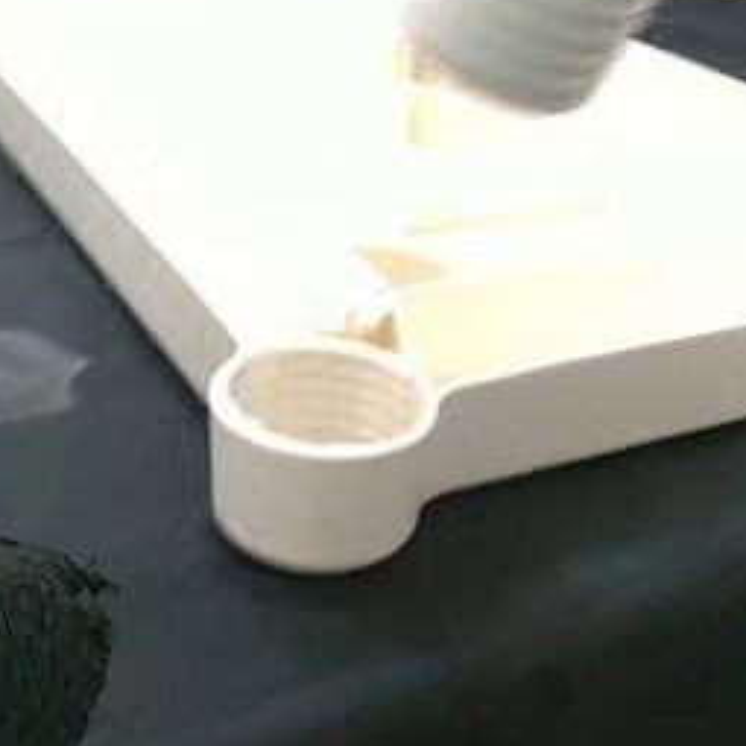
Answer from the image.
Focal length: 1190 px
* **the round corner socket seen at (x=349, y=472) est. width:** 0.055 meters
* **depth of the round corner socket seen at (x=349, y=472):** 0.304 meters
